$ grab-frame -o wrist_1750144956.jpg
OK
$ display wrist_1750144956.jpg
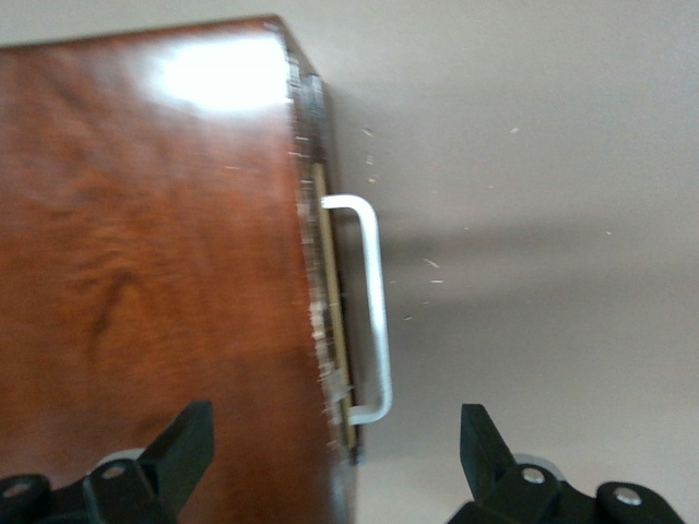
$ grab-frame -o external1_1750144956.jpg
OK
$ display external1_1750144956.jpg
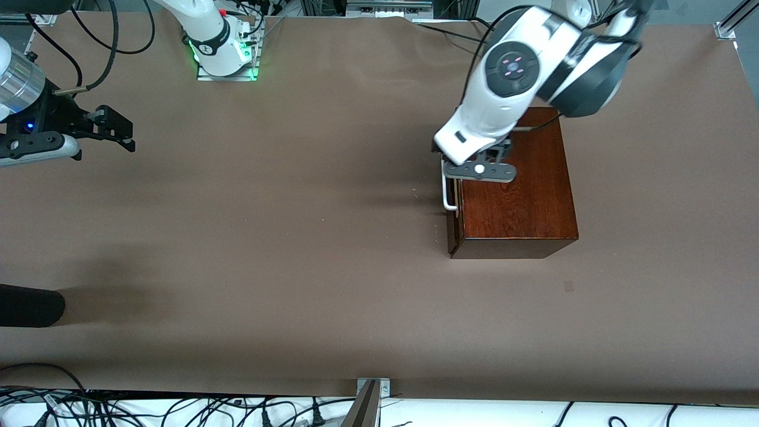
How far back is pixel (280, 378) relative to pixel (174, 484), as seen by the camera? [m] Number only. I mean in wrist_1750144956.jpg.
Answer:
0.121
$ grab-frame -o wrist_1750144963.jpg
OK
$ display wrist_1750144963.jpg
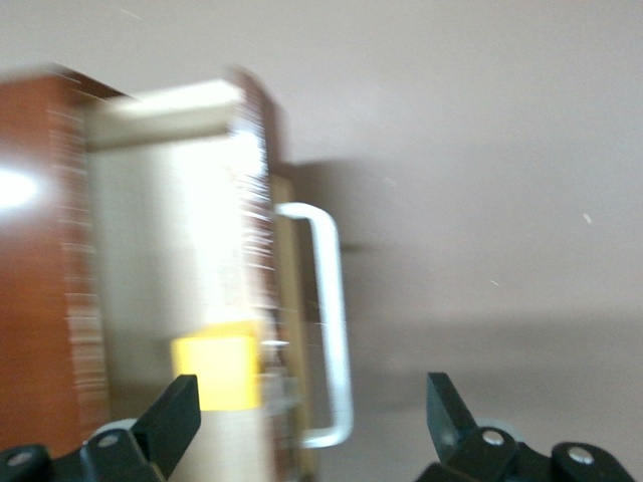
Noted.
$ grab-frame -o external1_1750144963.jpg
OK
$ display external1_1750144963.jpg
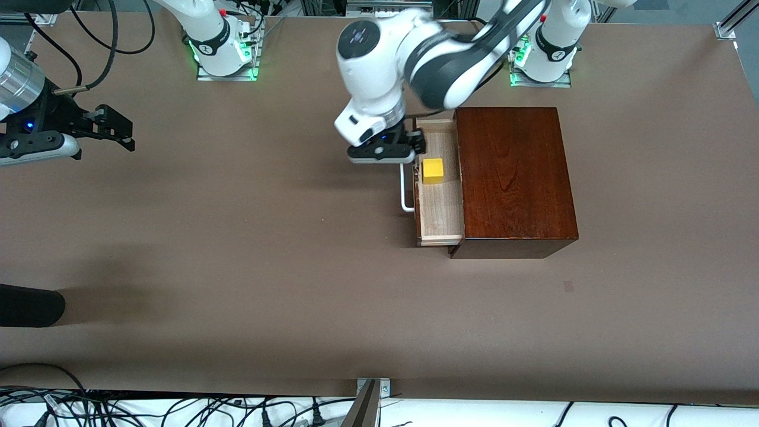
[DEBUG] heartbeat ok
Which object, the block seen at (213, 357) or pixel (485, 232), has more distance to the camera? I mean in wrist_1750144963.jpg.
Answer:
pixel (485, 232)
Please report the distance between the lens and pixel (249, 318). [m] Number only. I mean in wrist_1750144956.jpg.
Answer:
0.232
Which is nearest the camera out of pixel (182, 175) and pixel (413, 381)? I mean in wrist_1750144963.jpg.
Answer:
pixel (182, 175)
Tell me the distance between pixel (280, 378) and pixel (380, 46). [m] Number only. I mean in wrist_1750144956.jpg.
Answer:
0.308
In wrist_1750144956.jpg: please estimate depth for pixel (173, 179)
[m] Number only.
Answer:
0.212
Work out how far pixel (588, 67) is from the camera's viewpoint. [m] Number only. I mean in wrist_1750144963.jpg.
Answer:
0.356
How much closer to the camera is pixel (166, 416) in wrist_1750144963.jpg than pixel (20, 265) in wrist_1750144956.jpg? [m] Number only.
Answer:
0.101
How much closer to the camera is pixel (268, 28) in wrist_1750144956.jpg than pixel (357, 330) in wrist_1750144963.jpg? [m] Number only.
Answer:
0.215
